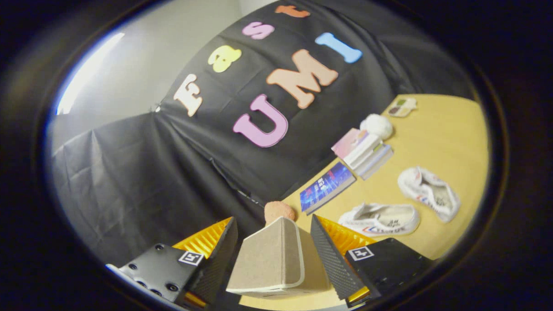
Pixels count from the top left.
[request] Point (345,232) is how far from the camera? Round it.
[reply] ~10 cm
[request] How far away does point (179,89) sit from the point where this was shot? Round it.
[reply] ~86 cm
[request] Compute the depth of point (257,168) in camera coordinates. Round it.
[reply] ~95 cm
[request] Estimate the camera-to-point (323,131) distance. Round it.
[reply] ~83 cm
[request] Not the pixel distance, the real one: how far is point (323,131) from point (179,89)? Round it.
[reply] ~110 cm
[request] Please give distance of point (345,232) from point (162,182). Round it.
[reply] ~90 cm
